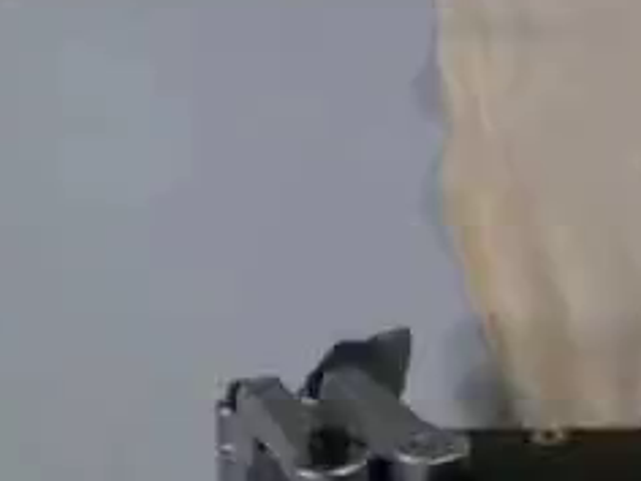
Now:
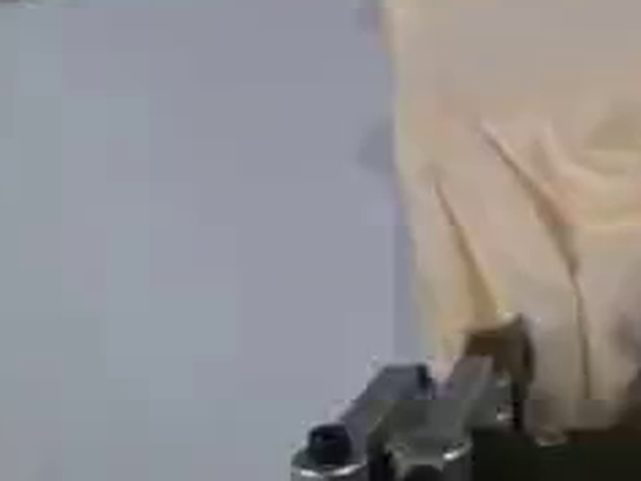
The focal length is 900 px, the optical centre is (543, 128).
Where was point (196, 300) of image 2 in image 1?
[236, 148]
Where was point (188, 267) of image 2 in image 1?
[228, 127]
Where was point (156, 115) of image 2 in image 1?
[194, 20]
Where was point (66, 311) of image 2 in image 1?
[135, 162]
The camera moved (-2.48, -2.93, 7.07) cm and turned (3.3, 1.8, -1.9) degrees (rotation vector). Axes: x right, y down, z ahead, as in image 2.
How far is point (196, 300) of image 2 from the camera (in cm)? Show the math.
Same point in image 1: (236, 148)
Lens distortion: small
With the camera's turn undone = (236, 148) rotated by (-3.3, -1.8, 1.9) degrees = (202, 190)
Disparity in y = 190 - 300 = -110 px
Pixels from centre = 190 - 128 = 62 px
Depth = (focal length * move down - pixels from centre * move ahead) / disparity = (900 * (-2.93) - 62 * 7.07) / (-110) = (-2637 - 438.34) / (-110) = -3075.34 / (-110) = 28.0 cm
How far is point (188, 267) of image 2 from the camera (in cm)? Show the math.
Same point in image 1: (228, 127)
Lens distortion: small
With the camera's turn undone = (228, 127) rotated by (-3.3, -1.8, 1.9) degrees = (195, 168)
Disparity in y = 168 - 267 = -99 px
Pixels from centre = 168 - 128 = 40 px
Depth = (focal length * move down - pixels from centre * move ahead) / disparity = (900 * (-2.93) - 40 * 7.07) / (-99) = (-2637 - 282.8) / (-99) = -2919.8 / (-99) = 29.5 cm
